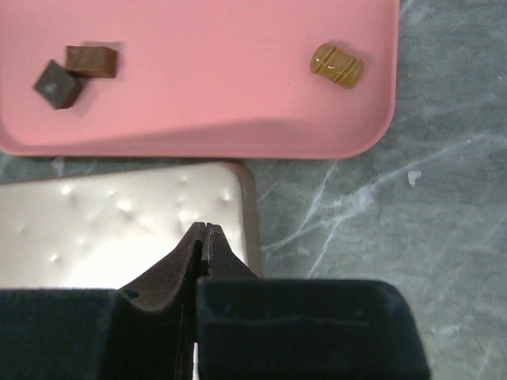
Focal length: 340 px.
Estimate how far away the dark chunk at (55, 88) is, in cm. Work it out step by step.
Actual size ≈ 2.6 cm
Endpoints: (47, 100), (68, 74)
Size in the image = √((68 − 47)² + (100 − 74)²) = 33 px
Depth = focal length × actual size ÷ size in the image = 340 × 2.6 ÷ 33 = 26.8 cm
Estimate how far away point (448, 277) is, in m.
0.22
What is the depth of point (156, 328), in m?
0.05
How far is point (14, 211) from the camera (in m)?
0.21
